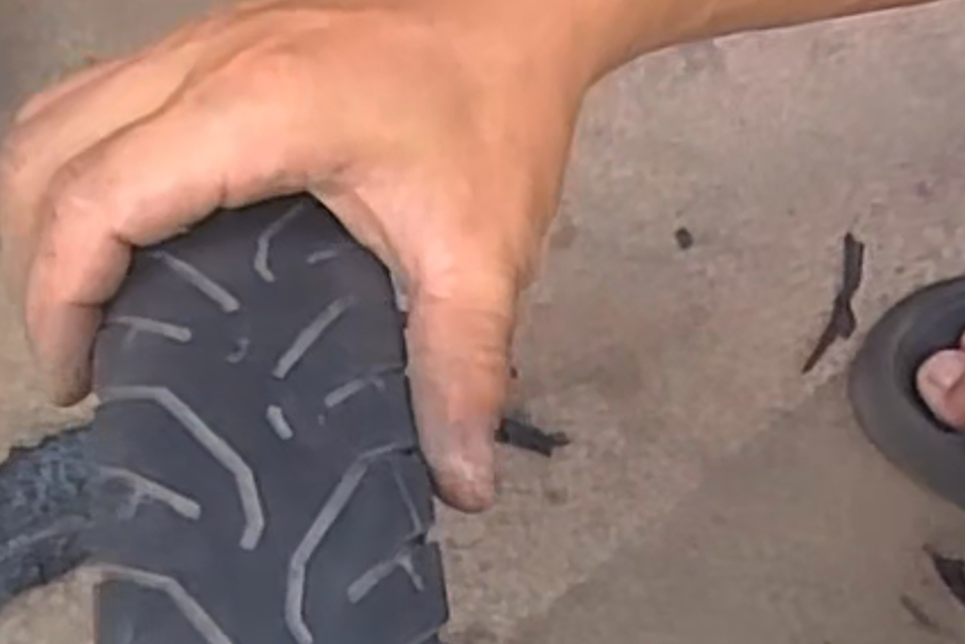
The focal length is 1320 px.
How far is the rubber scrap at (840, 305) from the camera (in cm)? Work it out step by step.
Edge pixels: (850, 232), (806, 374)
True span ≈ 7.2 cm
Span in the image = √((850 − 806)² + (374 − 232)²) = 149 px
Depth = focal length × true span / span in the image = 1320 × 7.2 / 149 = 63.8 cm
